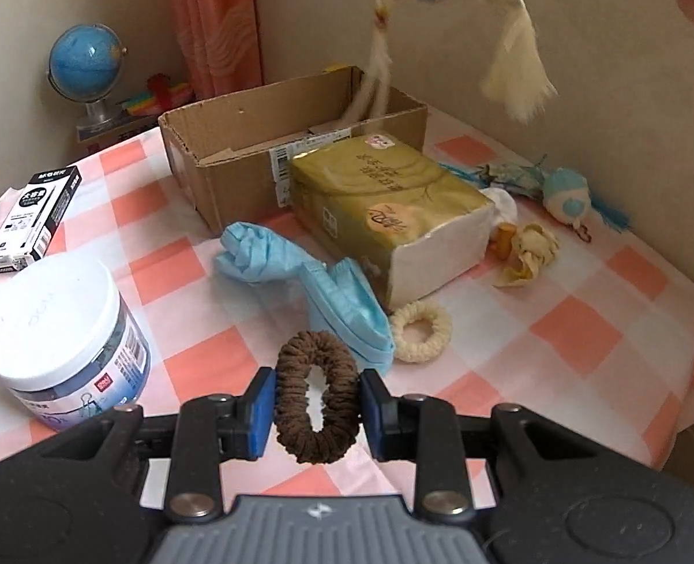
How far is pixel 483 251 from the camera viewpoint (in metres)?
0.31

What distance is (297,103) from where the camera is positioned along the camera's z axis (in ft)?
1.46

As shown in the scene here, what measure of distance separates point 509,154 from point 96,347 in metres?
0.44

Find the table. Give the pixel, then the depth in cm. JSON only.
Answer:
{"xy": [571, 332], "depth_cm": 27.4}

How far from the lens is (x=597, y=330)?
0.28 meters

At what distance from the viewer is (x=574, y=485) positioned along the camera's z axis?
61 mm

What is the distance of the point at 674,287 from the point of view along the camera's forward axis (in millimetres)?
304

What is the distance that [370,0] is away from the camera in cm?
53.1

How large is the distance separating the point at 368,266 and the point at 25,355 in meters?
0.22

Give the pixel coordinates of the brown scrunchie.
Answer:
[317,396]

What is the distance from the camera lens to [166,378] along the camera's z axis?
25.4 centimetres

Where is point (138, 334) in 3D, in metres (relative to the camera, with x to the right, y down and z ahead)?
(-0.132, 0.034, 0.250)

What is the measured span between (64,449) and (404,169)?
0.927ft

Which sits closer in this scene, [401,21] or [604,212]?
[604,212]

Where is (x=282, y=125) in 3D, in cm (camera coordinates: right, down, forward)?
(-7.0, -17.3, 45.1)

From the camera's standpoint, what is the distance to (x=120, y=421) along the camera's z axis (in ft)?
0.28

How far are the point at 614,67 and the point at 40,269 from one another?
492mm

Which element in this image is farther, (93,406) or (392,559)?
(93,406)
